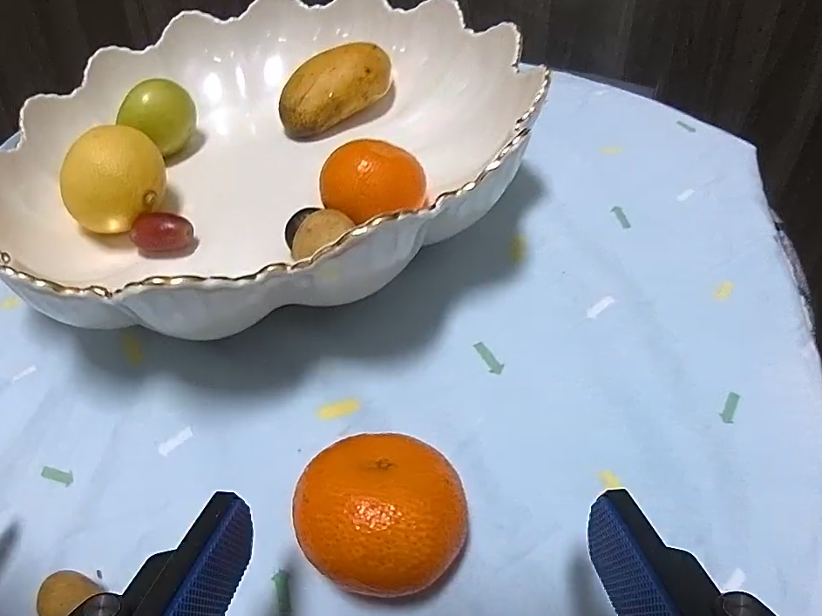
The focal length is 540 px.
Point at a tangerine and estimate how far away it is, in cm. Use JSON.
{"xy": [379, 513], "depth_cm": 12.6}
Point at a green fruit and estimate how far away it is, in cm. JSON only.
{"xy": [157, 108], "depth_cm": 25.0}
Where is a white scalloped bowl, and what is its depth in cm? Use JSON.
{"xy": [462, 104], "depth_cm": 26.3}
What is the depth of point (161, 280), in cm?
13.0
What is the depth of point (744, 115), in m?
0.440
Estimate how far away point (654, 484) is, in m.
0.161
